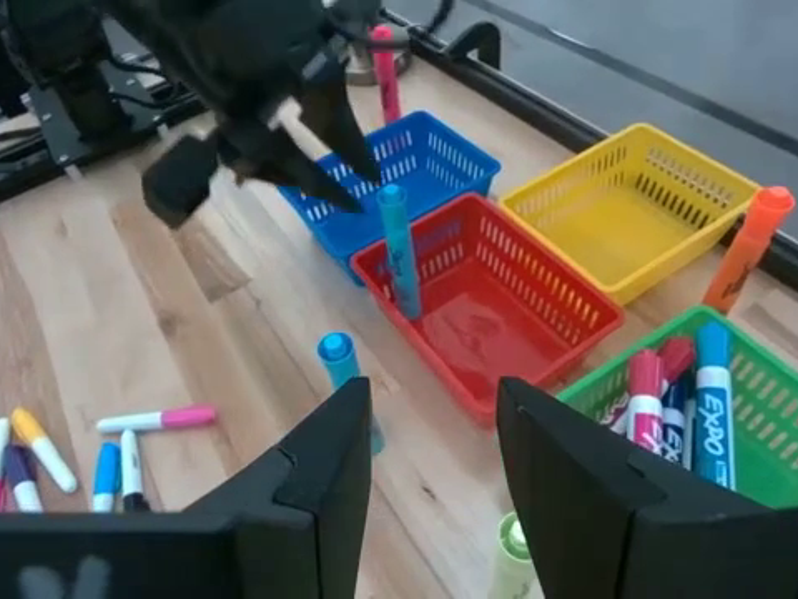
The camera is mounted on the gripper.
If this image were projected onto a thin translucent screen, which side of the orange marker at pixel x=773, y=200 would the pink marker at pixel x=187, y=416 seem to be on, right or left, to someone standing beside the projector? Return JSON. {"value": "left"}
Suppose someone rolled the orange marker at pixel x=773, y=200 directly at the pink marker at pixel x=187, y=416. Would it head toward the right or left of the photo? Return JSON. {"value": "left"}
